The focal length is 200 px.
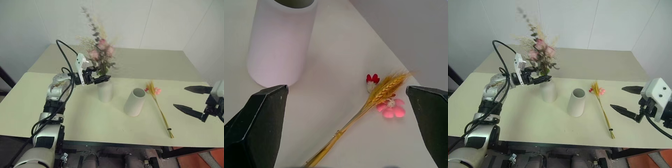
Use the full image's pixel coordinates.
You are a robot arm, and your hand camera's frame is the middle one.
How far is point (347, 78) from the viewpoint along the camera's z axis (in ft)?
1.098

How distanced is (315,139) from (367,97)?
0.383 feet

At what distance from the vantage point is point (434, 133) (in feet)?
0.269

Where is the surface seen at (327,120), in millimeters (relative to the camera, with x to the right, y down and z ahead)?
(-12, 53, 284)

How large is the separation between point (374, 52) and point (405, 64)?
7.3cm

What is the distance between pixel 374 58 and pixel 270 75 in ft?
0.706

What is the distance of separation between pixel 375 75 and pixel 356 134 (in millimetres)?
108

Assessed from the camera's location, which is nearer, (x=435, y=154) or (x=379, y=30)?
(x=435, y=154)

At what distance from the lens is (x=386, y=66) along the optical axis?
1.277ft

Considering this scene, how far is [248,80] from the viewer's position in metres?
0.268

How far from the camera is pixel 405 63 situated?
417mm

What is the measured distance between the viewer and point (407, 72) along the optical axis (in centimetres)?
40.6

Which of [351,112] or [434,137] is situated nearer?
[434,137]

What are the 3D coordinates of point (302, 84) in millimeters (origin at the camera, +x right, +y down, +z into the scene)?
(-51, 0, 296)

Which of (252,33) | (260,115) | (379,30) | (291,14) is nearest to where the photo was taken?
(260,115)

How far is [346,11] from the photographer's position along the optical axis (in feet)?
1.421

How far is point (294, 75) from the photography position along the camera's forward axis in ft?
0.859
